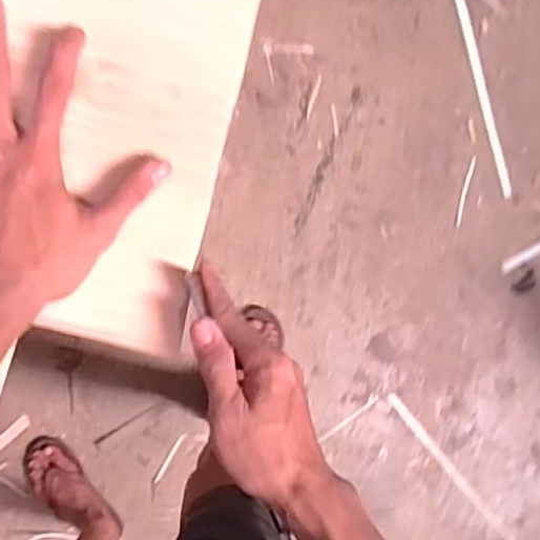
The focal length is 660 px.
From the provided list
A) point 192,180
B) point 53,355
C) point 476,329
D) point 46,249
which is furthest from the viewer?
point 476,329

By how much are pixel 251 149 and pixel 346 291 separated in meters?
0.328

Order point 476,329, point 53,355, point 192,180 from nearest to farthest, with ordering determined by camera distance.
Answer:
point 192,180 → point 53,355 → point 476,329

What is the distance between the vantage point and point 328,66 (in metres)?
1.315

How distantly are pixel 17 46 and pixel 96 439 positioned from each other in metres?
0.964

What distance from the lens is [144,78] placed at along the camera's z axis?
0.417 metres

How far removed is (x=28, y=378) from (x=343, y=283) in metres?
0.642

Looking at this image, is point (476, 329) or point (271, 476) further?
point (476, 329)

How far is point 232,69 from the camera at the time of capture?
1.400ft

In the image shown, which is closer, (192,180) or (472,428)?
(192,180)

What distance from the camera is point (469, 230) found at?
1.379 metres

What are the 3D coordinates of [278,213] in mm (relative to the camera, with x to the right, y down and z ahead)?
(14, -103, 1305)

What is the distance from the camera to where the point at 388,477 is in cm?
134.3

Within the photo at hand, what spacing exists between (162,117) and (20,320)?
15.4 cm

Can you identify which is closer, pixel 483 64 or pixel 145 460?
pixel 145 460

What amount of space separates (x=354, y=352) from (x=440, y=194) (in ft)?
1.133

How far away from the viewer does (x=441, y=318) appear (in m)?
1.367

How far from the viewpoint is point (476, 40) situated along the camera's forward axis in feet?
4.502

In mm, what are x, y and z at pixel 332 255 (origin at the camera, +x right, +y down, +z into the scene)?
(119, -23, 1329)

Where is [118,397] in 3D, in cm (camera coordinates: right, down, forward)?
(-29.1, 24.5, 122.9)

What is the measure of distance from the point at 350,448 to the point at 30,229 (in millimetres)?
1073

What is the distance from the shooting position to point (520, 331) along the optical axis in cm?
139.3

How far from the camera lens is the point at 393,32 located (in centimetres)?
134.2
